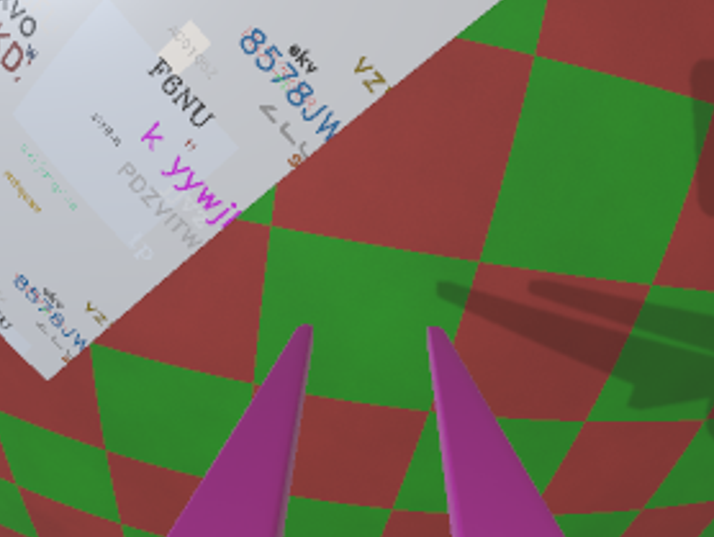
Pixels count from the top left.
Which is at a greater distance from the camera, the spot at pixel (324, 11) or the spot at pixel (348, 417)?
That's the spot at pixel (348, 417).

Could you check which is nearer to the camera, the spot at pixel (324, 21) or the spot at pixel (1, 409)?
The spot at pixel (324, 21) is nearer.

Check: the spot at pixel (260, 240) nearer than 9.7 in to camera?
Yes.

If I'm looking through this camera, how far away is the spot at pixel (276, 183)?
5 in, roughly.

Now find how far the spot at pixel (260, 240) is from the spot at pixel (324, 21).
Somewhere around 2 in.

